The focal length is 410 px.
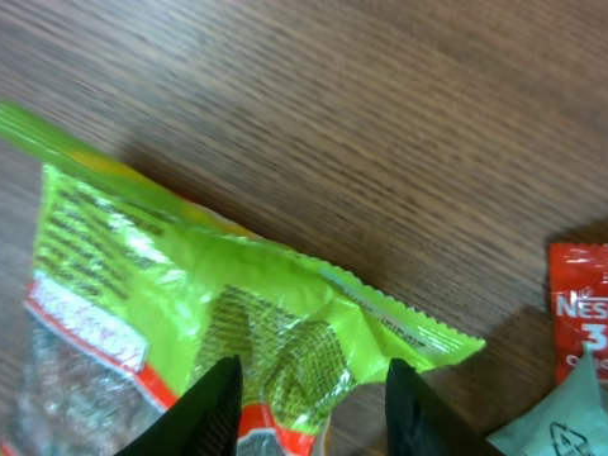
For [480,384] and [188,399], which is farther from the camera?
[480,384]

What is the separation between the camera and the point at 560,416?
0.119 m

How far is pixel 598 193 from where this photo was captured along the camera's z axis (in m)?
0.127

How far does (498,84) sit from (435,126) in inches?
0.89

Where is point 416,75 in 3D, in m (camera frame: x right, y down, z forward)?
(0.036, -0.048, 0.129)

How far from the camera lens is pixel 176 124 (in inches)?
5.70

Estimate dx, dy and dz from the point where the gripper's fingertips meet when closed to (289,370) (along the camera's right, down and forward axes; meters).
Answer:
(-0.006, 0.005, 0.020)

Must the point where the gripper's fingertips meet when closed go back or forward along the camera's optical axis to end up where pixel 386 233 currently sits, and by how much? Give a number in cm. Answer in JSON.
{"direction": "forward", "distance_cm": 4.5}

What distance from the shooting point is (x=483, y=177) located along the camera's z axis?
0.432ft

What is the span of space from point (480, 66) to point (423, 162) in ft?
0.111

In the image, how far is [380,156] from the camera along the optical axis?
0.445ft

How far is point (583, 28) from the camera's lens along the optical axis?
11.9 cm

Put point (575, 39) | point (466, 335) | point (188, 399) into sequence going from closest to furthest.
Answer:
point (188, 399) < point (575, 39) < point (466, 335)

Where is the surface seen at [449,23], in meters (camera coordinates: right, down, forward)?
(0.045, -0.063, 0.125)

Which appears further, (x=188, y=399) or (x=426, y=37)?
(x=426, y=37)

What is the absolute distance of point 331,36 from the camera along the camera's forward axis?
0.430 ft

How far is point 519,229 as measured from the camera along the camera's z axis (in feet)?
0.436

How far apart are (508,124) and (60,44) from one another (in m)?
0.156

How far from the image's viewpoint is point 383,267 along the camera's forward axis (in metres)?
0.143

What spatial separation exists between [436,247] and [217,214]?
0.074 metres

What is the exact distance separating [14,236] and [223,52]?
0.111 m

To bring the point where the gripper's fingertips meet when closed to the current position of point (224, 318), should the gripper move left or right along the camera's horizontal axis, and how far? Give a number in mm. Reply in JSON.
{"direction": "left", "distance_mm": 24}

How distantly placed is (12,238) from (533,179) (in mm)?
194

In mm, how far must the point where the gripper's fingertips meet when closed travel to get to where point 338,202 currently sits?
64

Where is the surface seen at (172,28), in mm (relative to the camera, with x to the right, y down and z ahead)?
(-44, -67, 139)

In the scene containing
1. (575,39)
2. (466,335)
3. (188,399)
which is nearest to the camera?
(188,399)
